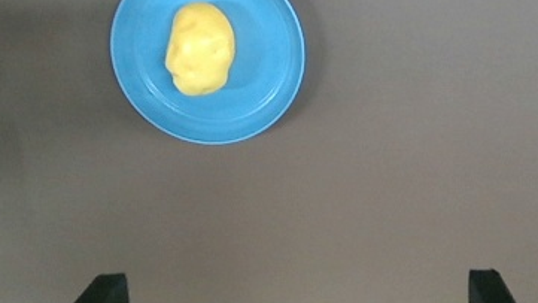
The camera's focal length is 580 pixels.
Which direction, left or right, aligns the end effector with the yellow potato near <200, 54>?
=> Left.
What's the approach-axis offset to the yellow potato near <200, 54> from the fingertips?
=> 394 millimeters.
